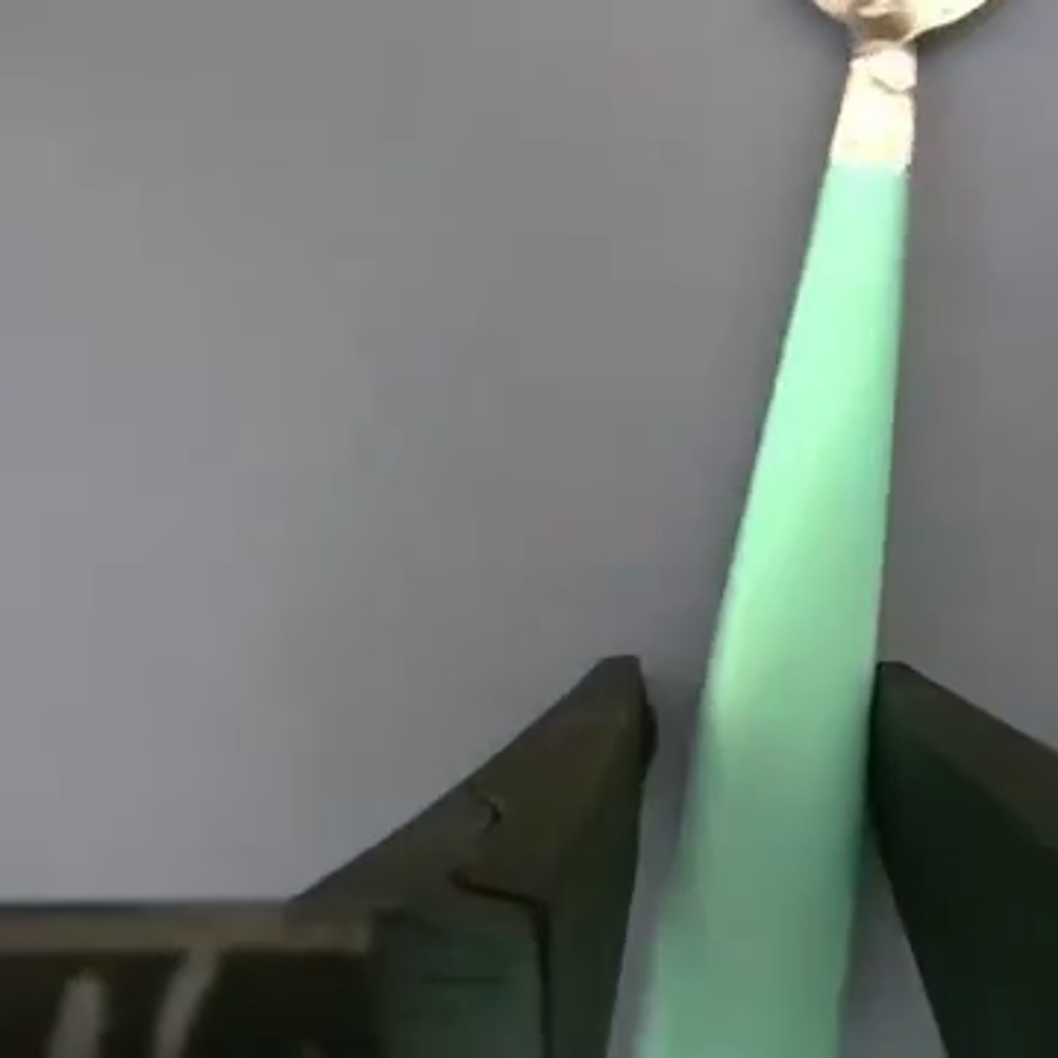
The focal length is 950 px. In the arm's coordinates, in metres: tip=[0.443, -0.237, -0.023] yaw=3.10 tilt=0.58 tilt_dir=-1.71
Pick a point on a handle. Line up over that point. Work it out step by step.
Handle: at (783, 733)
Spot straight below the gripper: (754, 704)
Error right in the picture ~ 0.000 m
Error up in the picture ~ -0.004 m
Picture right, in the arm's axes = (cos(yaw), sin(yaw)) = (cos(3.10), sin(3.10)) = (-0.999, 0.042)
Picture up, in the arm's axes = (-sin(yaw), cos(yaw)) = (-0.042, -0.999)
Move = error right * picture right + error up * picture up = 0.000 * (-0.999, 0.042) + (-0.004) * (-0.042, -0.999) = (0.000, 0.004) m
Goal = tip + move = (0.443, -0.237) + (0.000, 0.004) = (0.443, -0.233) m
Distance to move = sqrt(0.000**2 + 0.004**2) = 0.004 m
Lined up already (within 0.02 m)? 0.004 < 0.02, so yes
